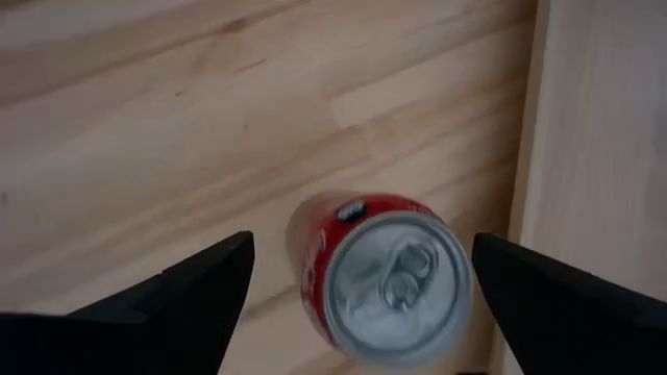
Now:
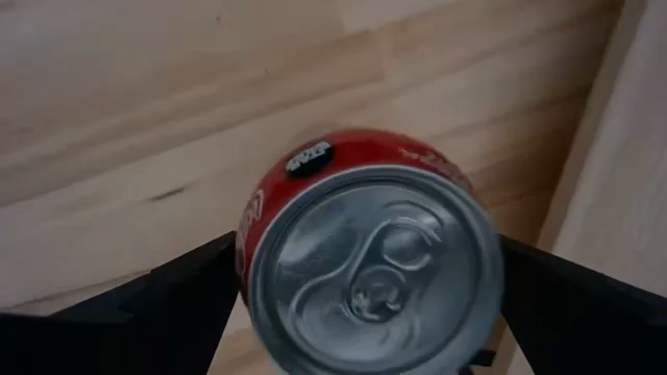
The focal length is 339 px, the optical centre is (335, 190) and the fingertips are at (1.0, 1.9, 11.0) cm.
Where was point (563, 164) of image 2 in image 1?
[510, 208]
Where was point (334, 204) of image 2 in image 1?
[369, 238]
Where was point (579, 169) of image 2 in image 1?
[522, 211]
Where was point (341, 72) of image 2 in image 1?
[338, 156]
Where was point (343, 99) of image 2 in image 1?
[341, 175]
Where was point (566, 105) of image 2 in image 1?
[506, 165]
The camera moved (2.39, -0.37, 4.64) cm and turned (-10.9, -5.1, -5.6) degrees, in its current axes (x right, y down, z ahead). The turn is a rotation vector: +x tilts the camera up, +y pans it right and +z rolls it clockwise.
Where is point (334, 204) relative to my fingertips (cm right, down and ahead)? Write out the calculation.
In image 1: (369, 238)
Lens distortion: small
Without the rotation = (369, 238) rotated by (10.9, 5.1, 5.6) degrees = (398, 178)
Shift in x = 398 - 334 = 64 px
Pixels from centre = 398 - 335 = 63 px
Depth = (focal length · move right - pixels from centre · move ahead) / shift = (339 · 2.39 - 63 · 4.64) / 64 = (810.21 - 292.32) / 64 = 517.89 / 64 = 8.1 cm
Right of the camera = (x - centre x) · depth / focal length = (334 - 335) · 8.1 / 339 = 0.0 cm
Down from the camera = (y - centre y) · depth / focal length = (204 - 190) · 8.1 / 339 = 0.3 cm
Offset = (right, down, depth) - fingertips = (0.0, 0.3, 8.1) - (1.0, 1.9, 11.0) = (-1.0, -1.6, -2.9) cm
Between the fingers? no
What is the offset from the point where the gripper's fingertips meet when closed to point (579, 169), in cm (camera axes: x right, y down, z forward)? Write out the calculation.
In image 1: (522, 211)
Lens distortion: small
Without the rotation = (522, 211) rotated by (10.9, 5.1, 5.6) degrees = (564, 167)
Shift in x = 564 - 579 = -15 px
Pixels from centre = 564 - 335 = 229 px
Depth = (focal length · move right - pixels from centre · move ahead) / shift = (339 · 2.39 - 229 · 4.64) / (-15) = (810.21 - 1062.56) / (-15) = -252.35 / (-15) = 16.8 cm
Right of the camera ≈ 12.3 cm
Down from the camera ≈ -1.1 cm
Offset = (right, down, depth) - fingertips = (12.3, -1.1, 16.8) - (1.0, 1.9, 11.0) = (11.3, -3.0, 5.8) cm
Between the fingers? no
